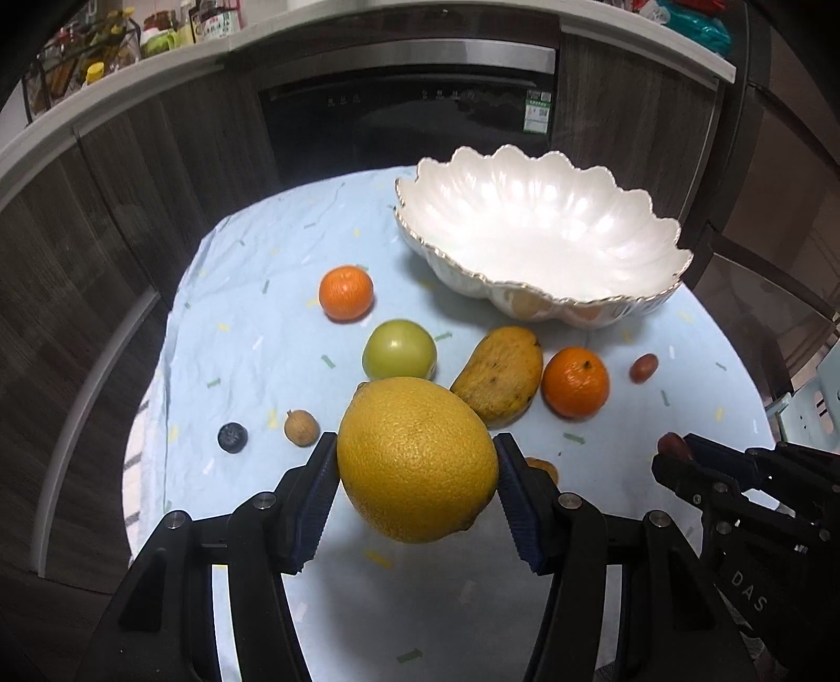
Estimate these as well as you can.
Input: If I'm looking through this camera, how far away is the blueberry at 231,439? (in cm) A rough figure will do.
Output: 19 cm
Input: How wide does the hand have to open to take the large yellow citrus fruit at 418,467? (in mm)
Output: 52 mm
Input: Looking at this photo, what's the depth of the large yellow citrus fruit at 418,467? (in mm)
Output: 91 mm
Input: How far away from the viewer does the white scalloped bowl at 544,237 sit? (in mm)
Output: 311 mm
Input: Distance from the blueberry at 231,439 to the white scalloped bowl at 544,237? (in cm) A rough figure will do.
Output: 34 cm
